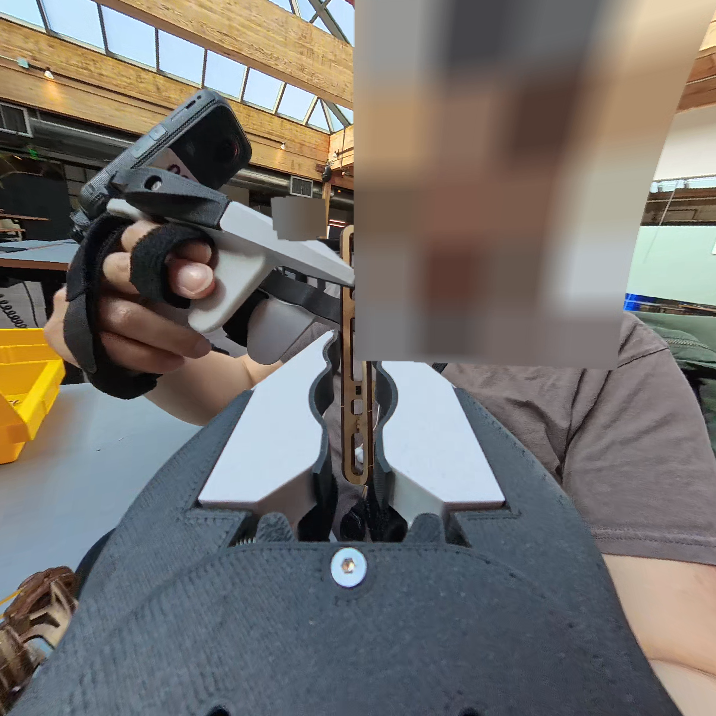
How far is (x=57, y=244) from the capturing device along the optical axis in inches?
73.61

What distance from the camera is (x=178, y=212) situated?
0.451 ft

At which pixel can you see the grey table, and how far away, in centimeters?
[77, 465], 34.9 centimeters

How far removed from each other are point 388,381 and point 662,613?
0.273 meters

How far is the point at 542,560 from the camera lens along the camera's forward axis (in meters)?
0.054

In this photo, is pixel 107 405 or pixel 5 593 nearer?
pixel 5 593

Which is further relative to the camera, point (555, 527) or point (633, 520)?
point (633, 520)

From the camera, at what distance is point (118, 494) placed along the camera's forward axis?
319 mm

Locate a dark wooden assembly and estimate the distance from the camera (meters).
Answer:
[35,619], 0.170 meters

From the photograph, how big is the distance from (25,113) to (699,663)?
27.770ft

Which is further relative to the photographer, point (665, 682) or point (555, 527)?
point (665, 682)

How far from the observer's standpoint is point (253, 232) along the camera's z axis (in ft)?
0.420

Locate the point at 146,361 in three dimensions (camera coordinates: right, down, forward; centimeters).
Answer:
(-11.6, 0.2, 16.5)

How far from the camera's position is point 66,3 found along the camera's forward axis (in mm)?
4184

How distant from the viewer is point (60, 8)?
13.926 feet

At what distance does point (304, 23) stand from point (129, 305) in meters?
5.215

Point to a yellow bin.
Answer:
(23, 387)

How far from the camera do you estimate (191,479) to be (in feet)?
0.226

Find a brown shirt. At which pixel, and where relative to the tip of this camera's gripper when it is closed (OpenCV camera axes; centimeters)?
[581,445], offset (20.5, 9.5, 12.3)

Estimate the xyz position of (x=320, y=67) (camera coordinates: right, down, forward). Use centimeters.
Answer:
(-47.1, -365.1, 377.8)

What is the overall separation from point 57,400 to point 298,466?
59.5cm
